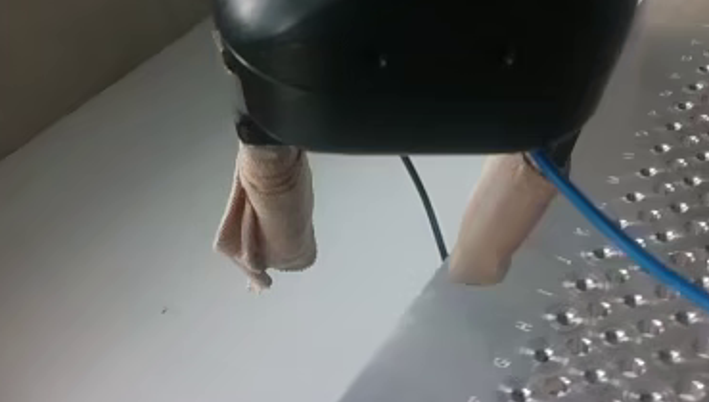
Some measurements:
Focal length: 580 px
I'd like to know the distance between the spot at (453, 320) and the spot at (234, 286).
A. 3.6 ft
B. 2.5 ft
A
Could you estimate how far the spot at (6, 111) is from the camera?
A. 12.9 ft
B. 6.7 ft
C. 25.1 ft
B
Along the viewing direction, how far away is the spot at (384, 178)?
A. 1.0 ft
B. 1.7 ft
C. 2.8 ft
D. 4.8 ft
D
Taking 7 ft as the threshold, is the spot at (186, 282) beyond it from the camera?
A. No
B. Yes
A
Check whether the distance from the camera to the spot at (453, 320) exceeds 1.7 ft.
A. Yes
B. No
B
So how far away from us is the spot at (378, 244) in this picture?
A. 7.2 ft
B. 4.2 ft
B
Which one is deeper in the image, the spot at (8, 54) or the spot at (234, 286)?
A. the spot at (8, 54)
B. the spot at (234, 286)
A
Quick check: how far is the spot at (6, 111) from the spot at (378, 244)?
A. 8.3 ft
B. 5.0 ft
B
